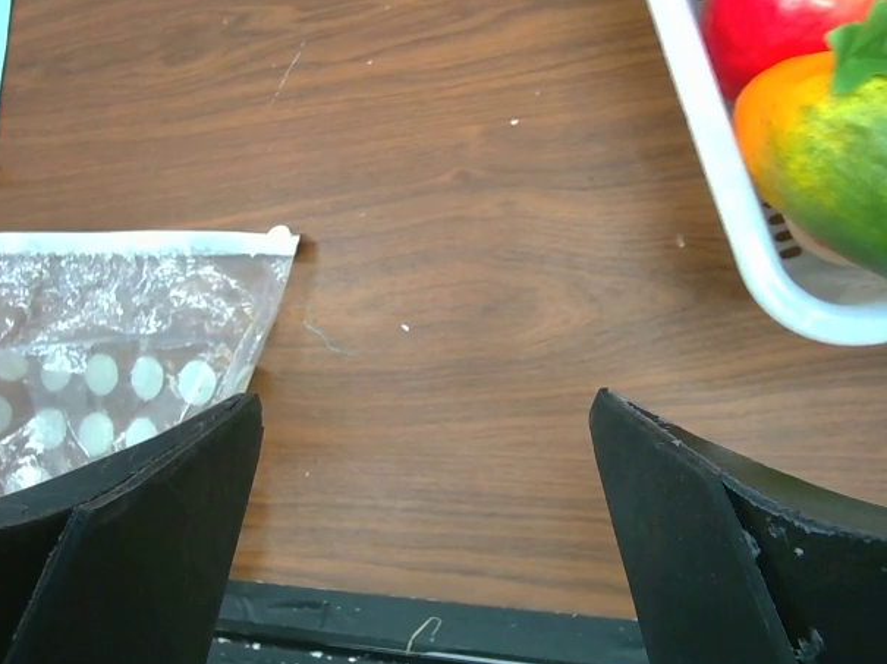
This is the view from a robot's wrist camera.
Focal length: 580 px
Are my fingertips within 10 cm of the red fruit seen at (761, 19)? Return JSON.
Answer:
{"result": false}
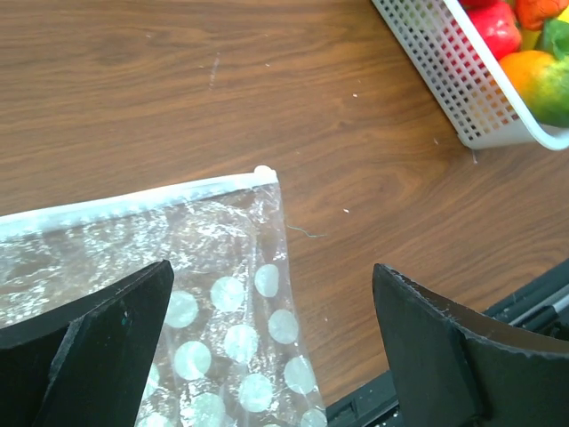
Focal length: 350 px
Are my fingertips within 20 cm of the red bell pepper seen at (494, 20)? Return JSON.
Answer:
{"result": false}
